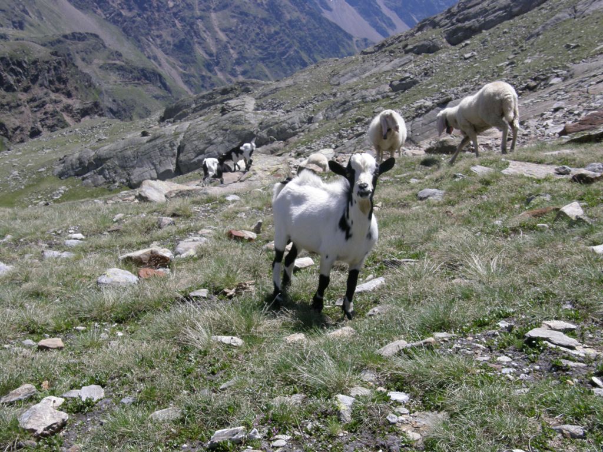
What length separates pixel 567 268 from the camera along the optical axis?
16.6 ft

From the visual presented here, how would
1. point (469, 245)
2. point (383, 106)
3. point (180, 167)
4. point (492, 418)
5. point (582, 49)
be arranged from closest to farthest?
1. point (492, 418)
2. point (469, 245)
3. point (582, 49)
4. point (383, 106)
5. point (180, 167)

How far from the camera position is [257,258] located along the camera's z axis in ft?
25.4

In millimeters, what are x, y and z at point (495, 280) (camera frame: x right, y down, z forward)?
(2310, 648, 5254)

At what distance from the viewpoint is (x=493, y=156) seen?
14.1m

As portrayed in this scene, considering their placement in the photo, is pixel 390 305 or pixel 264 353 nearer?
pixel 264 353

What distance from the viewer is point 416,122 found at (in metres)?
32.3

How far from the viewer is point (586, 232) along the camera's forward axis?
6328mm

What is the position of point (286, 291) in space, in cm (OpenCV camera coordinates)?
(-22, 95, 647)

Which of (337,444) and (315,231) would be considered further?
(315,231)

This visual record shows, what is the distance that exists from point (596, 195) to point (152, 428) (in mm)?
8667

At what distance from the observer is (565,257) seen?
5.50m

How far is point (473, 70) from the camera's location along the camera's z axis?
4094cm

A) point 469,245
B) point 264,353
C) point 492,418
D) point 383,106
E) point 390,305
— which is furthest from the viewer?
point 383,106

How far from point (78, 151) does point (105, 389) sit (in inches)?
3060

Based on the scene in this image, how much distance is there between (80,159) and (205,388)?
69.6m

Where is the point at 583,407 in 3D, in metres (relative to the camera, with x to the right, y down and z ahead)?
(1.84, 1.19, 2.88)

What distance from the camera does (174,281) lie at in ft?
22.4

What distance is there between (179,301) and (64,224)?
296 inches

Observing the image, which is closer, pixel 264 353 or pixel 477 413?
pixel 477 413

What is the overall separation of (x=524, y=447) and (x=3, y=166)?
307ft

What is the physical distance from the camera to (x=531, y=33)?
4331cm

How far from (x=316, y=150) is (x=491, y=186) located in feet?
76.4
